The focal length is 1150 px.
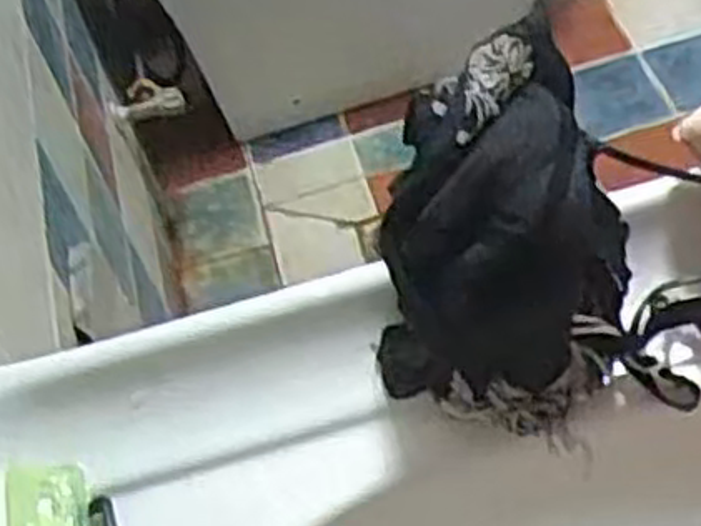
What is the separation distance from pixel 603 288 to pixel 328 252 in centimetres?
112.7

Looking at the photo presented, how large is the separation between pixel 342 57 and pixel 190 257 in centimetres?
35.6

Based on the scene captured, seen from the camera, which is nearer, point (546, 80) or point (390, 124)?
point (546, 80)

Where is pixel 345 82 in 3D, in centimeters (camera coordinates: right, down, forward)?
(-0.7, -26.4, 167.3)

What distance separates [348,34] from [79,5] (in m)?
0.411

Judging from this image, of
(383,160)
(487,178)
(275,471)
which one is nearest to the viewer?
(487,178)

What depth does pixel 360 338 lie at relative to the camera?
498mm

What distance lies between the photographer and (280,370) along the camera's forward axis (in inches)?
19.87

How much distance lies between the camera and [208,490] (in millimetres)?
487

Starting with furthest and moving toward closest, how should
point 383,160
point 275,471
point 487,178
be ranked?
point 383,160, point 275,471, point 487,178

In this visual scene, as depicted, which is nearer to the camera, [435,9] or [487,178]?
[487,178]

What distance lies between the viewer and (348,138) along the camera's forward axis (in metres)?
1.660

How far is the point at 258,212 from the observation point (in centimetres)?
160.5

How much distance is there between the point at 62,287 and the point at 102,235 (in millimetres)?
216

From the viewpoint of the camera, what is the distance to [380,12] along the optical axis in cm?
158.8

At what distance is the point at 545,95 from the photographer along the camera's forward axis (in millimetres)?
447

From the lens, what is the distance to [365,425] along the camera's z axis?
49.0 centimetres

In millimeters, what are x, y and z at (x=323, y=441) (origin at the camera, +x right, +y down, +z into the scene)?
(-11, 76, 490)

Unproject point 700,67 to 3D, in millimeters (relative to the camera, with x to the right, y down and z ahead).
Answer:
(543, -304, 1762)

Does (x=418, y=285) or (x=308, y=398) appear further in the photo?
(x=308, y=398)

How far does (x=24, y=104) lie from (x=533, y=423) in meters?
0.598

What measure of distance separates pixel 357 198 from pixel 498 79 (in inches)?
45.06

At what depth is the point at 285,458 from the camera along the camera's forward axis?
0.489m
